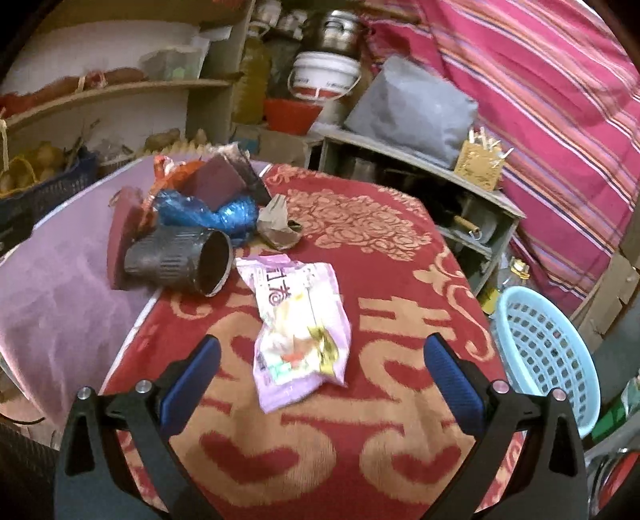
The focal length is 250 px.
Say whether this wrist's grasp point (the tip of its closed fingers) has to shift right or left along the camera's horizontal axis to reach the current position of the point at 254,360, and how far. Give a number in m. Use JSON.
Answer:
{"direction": "left", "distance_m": 0.043}

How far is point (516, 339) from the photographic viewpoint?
311mm

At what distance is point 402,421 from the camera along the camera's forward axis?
0.451 feet

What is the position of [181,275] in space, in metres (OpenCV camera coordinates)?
(-0.105, 0.009, 0.163)

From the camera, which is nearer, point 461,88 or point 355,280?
point 355,280

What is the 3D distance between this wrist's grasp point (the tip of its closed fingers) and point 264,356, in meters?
0.044

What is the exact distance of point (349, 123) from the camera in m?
0.930

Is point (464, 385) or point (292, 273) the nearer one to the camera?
point (464, 385)

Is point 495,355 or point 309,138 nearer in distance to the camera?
point 495,355

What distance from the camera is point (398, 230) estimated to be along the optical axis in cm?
36.7

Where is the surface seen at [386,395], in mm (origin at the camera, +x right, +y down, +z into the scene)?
(46, 95, 153)

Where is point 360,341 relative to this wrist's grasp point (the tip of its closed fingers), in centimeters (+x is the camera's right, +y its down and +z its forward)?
(3.0, 2.7, 6.0)

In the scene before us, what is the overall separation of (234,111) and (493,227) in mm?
1063

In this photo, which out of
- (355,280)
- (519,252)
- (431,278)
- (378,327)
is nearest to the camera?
(378,327)

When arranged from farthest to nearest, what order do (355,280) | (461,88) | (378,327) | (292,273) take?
(461,88)
(355,280)
(378,327)
(292,273)

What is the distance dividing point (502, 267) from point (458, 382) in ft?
4.166

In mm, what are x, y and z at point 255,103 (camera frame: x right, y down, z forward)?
(-283, -683, 869)

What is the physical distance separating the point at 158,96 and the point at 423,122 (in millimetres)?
988

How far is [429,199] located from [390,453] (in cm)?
88.0

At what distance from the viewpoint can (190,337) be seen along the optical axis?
0.520 ft

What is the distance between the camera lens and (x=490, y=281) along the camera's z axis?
3.184 ft

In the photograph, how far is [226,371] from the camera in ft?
0.478

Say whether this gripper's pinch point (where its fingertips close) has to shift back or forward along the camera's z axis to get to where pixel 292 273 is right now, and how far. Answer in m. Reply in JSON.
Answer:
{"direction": "forward", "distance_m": 0.044}

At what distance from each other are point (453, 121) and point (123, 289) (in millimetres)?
935

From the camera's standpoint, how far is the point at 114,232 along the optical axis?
16.6 cm

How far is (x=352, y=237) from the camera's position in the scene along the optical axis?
1.065 feet
